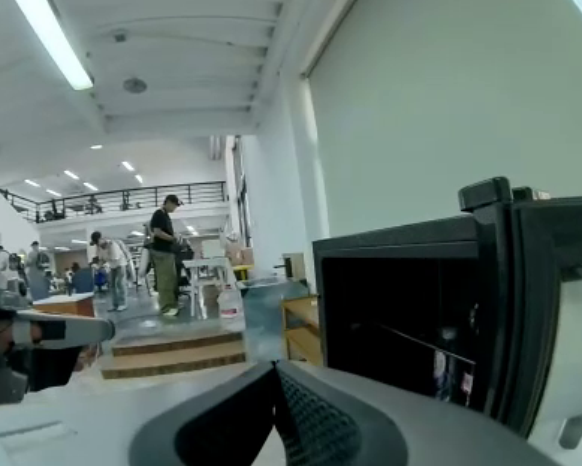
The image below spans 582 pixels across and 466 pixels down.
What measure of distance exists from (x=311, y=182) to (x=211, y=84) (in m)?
1.570

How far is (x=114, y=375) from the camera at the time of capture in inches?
59.01

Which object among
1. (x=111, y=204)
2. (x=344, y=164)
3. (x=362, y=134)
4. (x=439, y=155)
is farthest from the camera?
(x=111, y=204)

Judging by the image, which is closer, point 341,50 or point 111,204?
point 341,50

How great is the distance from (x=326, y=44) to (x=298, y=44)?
0.710ft

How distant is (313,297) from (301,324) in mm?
223

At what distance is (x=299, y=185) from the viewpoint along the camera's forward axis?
1741 millimetres

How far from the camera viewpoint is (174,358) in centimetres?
179.7

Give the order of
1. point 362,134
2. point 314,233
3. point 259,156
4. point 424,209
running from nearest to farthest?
point 424,209, point 362,134, point 314,233, point 259,156

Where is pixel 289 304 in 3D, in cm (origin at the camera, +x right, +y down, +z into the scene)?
(-0.8, 47.5, 145.3)

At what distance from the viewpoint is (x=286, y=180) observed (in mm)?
2003

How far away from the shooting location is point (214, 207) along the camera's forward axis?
5.048 meters

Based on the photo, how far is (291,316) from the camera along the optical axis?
1.569 m

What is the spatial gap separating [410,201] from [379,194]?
0.222 m

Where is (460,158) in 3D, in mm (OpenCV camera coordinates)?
(656, -298, 762)

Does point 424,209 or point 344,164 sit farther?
point 344,164

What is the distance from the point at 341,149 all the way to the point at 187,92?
1.842 m

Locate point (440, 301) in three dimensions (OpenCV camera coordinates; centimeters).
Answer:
(36.8, 16.2, 48.8)

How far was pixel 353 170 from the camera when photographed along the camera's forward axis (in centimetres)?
141.6

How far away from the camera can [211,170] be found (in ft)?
15.875

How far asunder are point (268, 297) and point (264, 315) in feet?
0.435

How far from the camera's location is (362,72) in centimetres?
119.0

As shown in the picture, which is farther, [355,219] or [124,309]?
[124,309]
